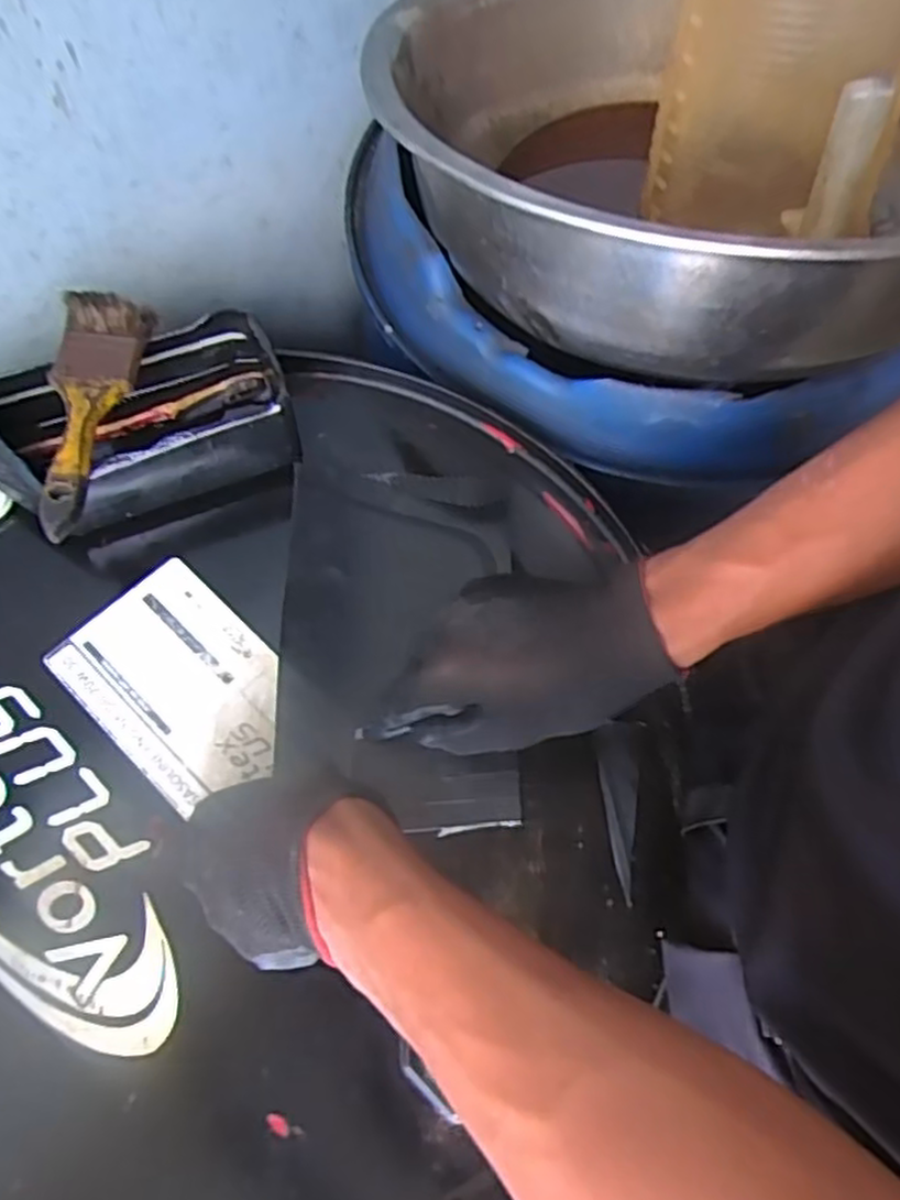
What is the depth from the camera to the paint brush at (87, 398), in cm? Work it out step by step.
Opposite edges: (108, 293), (61, 543)
Actual size parallel to the image plane ~ 15.6 cm
Apparent size = sqrt((108 - 61)**2 + (543 - 293)**2) = 254 px
Focal length ~ 800 px
Distance = focal length * actual size / apparent size = 800 * 15.6 / 254 = 49.1 cm
